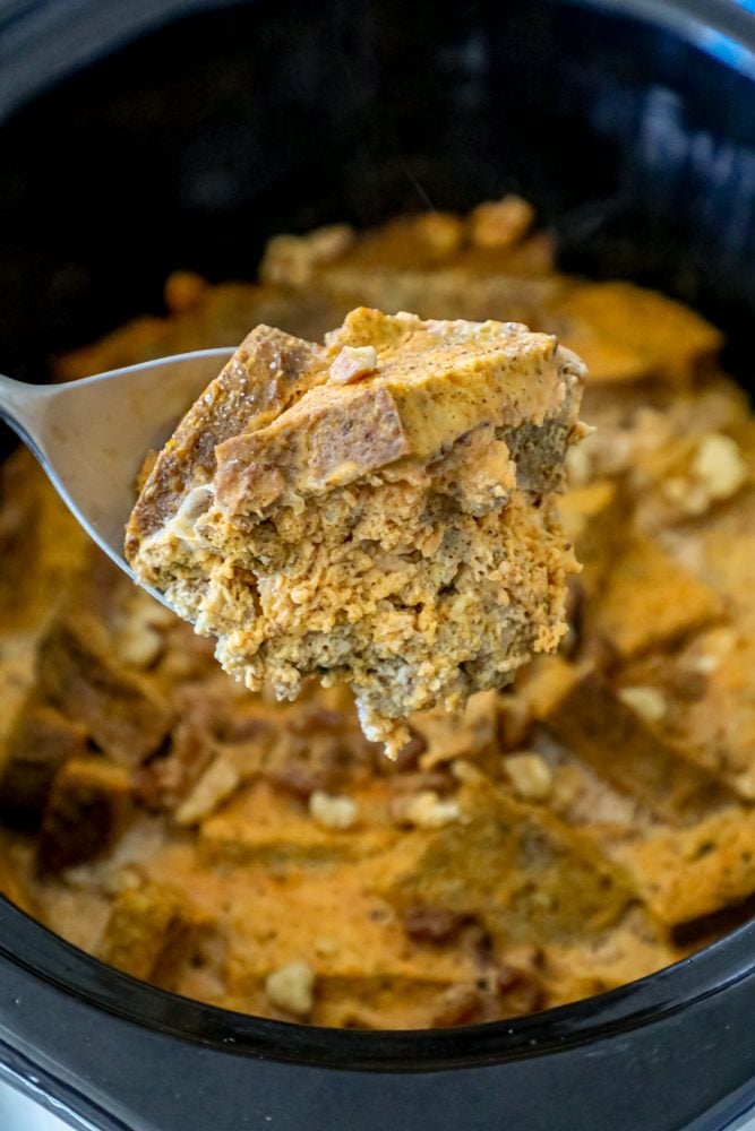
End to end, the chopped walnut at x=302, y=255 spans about 2.5 centimeters.
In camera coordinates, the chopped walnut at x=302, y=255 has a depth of 46.0 centimeters.
